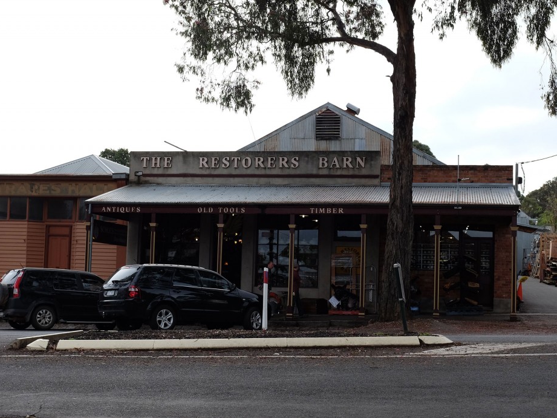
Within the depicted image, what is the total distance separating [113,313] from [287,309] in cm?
680

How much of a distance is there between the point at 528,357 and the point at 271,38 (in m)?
11.8

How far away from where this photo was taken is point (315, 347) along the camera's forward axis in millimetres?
11237

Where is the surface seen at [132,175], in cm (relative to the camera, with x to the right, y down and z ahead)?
(-525, -122, 2578)

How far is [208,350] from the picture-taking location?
443 inches

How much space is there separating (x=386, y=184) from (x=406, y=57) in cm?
716

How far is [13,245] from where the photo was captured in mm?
26894

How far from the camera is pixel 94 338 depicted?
12078mm

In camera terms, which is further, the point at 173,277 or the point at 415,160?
the point at 415,160

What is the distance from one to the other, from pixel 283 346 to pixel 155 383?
10.5 ft

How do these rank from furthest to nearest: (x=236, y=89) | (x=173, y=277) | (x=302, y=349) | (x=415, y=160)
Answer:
(x=415, y=160)
(x=236, y=89)
(x=173, y=277)
(x=302, y=349)

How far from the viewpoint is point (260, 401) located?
7463mm

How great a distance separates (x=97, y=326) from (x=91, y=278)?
1.33 meters

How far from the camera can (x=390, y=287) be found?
56.8ft

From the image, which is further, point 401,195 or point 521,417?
point 401,195

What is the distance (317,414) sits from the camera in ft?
22.6

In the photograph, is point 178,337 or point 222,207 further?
point 222,207

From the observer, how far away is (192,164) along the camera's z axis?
83.4ft

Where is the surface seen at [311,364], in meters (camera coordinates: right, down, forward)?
(0.44, 2.10, 9.72)

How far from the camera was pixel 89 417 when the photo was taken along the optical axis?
6.89 metres

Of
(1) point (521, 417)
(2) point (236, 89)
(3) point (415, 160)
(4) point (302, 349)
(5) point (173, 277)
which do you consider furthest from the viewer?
(3) point (415, 160)

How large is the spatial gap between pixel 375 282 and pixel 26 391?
1632 centimetres

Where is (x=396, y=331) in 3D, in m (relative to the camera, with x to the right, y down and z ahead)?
(2.19, 2.28, 13.40)
